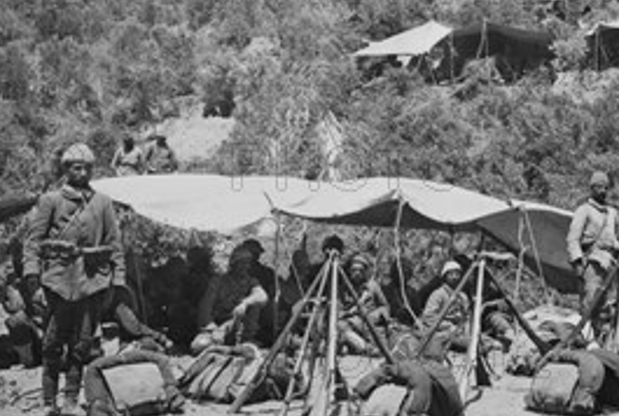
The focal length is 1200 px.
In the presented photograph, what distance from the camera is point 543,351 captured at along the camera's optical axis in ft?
31.0

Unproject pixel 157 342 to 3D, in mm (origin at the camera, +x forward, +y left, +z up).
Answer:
(9343, 1142, -1023)

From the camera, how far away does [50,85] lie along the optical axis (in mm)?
24049

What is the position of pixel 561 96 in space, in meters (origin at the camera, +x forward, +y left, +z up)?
(23.80, -5.05, 2.24)

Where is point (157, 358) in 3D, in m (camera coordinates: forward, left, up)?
(8.69, 1.06, -1.07)

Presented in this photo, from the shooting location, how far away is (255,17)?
3083 centimetres

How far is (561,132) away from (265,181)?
1084cm

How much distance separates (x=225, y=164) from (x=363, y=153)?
220 cm

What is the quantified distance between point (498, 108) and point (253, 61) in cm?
558

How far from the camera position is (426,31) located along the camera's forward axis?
26838mm

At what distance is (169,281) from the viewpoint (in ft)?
40.8

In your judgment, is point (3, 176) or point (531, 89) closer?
point (3, 176)

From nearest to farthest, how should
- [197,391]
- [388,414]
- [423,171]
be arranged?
[388,414], [197,391], [423,171]

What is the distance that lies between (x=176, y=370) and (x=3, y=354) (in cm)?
176

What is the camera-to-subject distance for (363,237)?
640 inches

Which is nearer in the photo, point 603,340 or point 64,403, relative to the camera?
point 64,403

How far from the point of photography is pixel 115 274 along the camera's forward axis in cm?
850

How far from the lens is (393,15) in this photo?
29805mm

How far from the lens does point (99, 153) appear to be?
21503 mm

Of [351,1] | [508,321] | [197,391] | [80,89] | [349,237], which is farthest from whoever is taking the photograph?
[351,1]

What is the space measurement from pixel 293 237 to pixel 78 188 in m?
6.09

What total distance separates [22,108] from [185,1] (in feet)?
43.0

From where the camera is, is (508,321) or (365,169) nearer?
(508,321)
